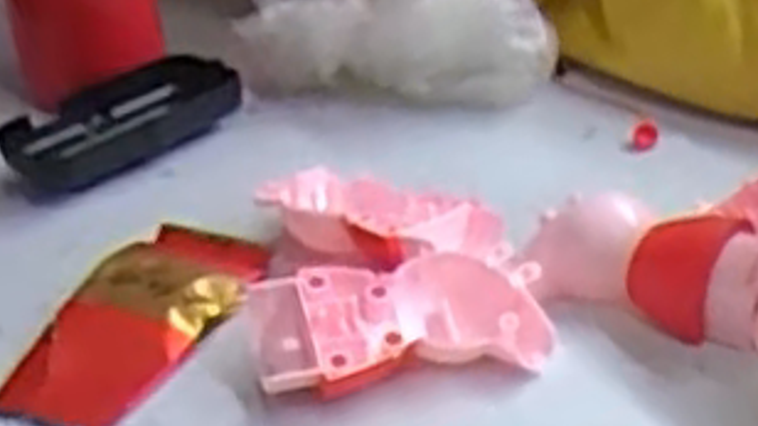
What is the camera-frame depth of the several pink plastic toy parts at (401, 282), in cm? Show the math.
Edges: (251, 325), (554, 327)
True span parallel to the image plane ≈ 12.0 cm
Span in the image = √((554 − 251)² + (327 − 325)²) = 303 px
Focal length ≈ 1470 px
Distance = focal length × true span ÷ span in the image = 1470 × 12.0 ÷ 303 = 58.2 cm
